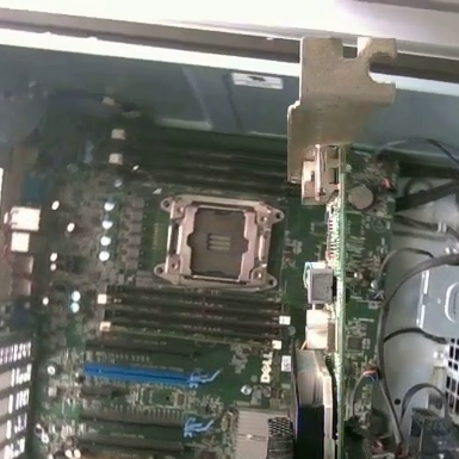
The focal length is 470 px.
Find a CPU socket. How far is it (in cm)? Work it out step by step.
Location: (219, 235)
Edge pixels: (169, 238), (268, 248)
Span in pixels = √((268 − 169)² + (248 − 238)²) = 100 px
Actual span ≈ 8.3 cm
Distance = focal length × actual span ÷ span in pixels = 470 × 8.3 ÷ 100 = 39.0 cm
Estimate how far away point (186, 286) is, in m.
0.391
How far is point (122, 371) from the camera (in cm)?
38.7
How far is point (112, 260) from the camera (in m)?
0.391
